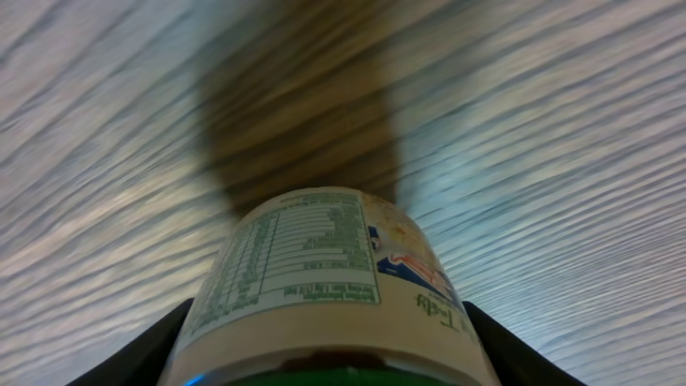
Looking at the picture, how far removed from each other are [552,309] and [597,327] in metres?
0.030

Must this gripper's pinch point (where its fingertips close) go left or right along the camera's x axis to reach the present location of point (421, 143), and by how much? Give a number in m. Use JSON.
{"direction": "right", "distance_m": 0.026}

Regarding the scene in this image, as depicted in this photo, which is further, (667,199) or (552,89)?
(667,199)

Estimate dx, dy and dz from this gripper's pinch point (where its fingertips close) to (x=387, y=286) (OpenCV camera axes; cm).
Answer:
(0.9, -1.7, -3.2)

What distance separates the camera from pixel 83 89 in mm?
99

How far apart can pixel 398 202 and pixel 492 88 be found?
1.86 inches

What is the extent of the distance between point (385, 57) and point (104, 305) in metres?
0.151

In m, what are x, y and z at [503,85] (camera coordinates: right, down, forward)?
(0.048, -0.031, 0.102)

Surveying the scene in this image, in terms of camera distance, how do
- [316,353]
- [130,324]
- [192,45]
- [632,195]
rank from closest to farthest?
[316,353] < [192,45] < [632,195] < [130,324]

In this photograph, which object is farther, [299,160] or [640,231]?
[640,231]

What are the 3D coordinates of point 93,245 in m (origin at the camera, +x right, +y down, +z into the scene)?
(-0.093, 0.020, 0.129)

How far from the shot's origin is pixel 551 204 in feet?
0.412

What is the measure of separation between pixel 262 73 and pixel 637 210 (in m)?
0.142

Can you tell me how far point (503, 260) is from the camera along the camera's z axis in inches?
5.50

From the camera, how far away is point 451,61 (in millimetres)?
98

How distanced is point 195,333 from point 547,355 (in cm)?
18.5

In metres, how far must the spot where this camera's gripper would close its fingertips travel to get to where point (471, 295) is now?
0.081

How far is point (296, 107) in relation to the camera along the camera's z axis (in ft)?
0.340

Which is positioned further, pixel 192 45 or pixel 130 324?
pixel 130 324

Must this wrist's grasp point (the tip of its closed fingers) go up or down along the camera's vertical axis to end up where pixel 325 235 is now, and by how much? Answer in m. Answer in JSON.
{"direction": "up", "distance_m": 0.025}

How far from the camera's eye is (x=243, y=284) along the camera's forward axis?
0.217ft

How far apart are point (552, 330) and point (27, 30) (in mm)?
228

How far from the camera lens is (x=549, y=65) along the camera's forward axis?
9.9 centimetres

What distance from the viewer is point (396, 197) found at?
12.2 centimetres

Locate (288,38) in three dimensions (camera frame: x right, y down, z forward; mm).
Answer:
(-14, -41, 93)

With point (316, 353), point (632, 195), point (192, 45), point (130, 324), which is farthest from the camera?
point (130, 324)

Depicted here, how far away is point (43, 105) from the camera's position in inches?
3.98
